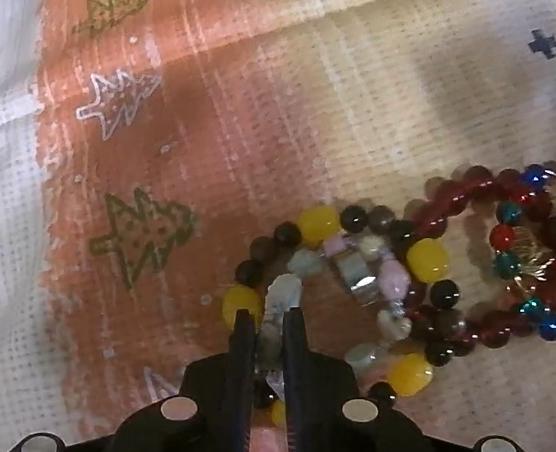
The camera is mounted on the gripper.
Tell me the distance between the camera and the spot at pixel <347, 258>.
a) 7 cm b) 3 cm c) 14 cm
c
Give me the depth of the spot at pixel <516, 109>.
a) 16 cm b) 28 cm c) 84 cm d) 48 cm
a
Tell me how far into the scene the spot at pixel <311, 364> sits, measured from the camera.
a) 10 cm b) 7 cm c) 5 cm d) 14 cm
a
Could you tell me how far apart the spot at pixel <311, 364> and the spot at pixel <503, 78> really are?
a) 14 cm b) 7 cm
a
